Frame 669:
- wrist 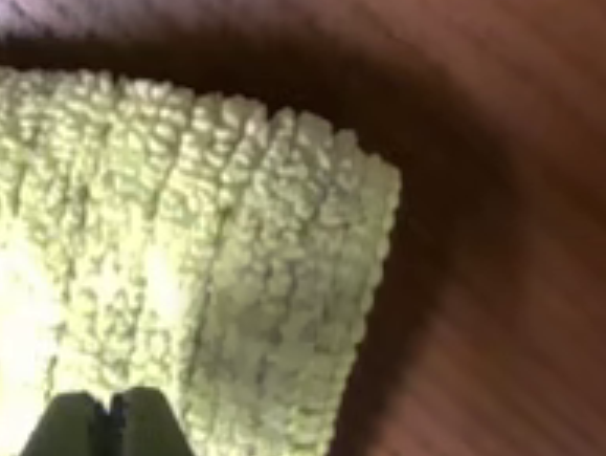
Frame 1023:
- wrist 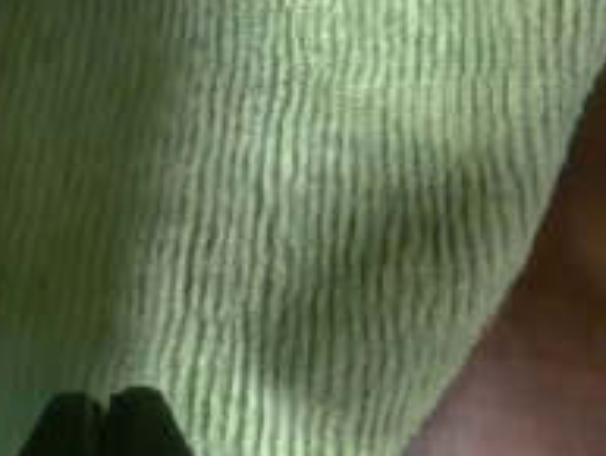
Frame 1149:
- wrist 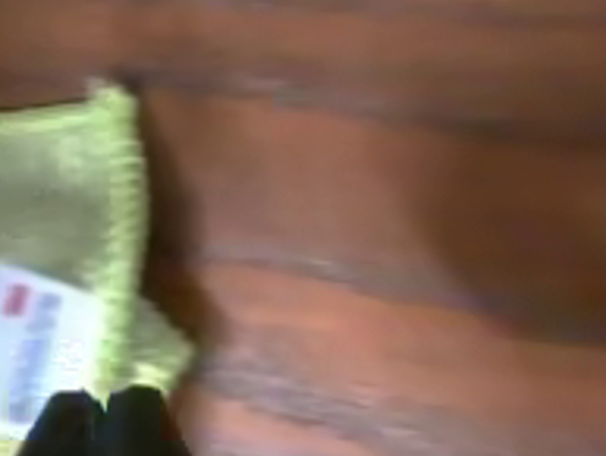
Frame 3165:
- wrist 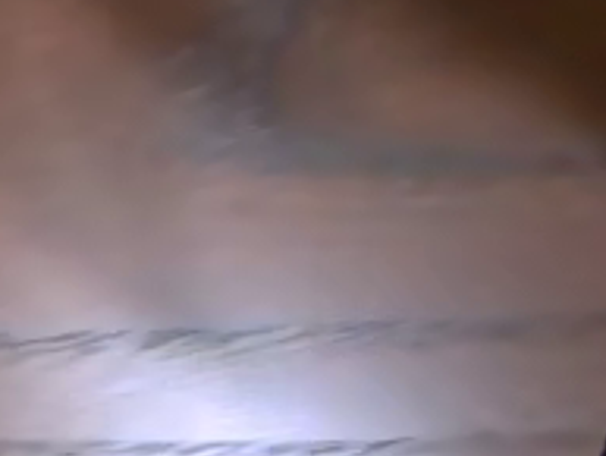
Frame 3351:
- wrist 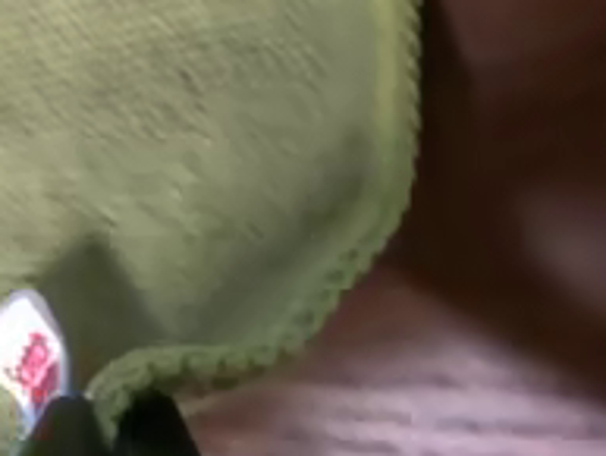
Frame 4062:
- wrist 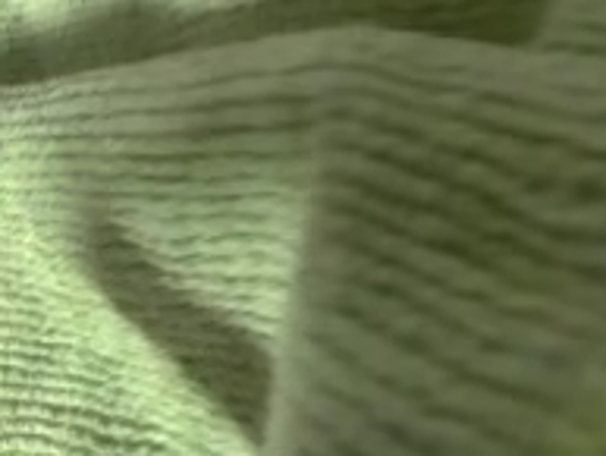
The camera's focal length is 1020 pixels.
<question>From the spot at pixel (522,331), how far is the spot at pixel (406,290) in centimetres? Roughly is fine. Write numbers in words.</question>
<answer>one centimetre</answer>
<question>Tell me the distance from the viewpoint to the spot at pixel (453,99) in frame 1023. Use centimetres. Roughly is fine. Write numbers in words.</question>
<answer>thirteen centimetres</answer>
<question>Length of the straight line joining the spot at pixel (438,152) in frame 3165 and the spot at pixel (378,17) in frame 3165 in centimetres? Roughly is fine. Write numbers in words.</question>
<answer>two centimetres</answer>
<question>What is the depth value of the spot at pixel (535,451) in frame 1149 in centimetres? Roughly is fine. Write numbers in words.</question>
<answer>fifteen centimetres</answer>
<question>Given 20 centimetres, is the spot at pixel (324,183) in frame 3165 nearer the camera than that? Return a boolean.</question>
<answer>true</answer>
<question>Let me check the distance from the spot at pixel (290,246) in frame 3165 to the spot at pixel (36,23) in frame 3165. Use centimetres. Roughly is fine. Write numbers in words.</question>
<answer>five centimetres</answer>
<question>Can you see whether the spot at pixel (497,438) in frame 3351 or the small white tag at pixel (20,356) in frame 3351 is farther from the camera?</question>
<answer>the small white tag at pixel (20,356) in frame 3351</answer>
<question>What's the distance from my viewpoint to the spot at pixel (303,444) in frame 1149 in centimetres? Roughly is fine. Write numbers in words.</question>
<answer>fifteen centimetres</answer>
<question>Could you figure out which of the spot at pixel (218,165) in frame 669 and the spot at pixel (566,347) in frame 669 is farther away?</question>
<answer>the spot at pixel (566,347) in frame 669</answer>
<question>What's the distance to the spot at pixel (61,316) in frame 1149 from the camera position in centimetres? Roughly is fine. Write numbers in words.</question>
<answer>fourteen centimetres</answer>
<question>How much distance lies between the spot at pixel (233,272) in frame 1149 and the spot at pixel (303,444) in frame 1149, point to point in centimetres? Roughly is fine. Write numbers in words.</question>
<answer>three centimetres</answer>
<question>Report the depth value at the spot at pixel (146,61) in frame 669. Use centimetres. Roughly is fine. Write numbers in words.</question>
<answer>thirteen centimetres</answer>
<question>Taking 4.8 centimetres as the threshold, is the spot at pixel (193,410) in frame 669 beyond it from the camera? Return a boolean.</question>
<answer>true</answer>
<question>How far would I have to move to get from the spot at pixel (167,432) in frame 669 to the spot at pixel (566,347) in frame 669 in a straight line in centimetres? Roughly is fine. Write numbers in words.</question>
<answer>six centimetres</answer>
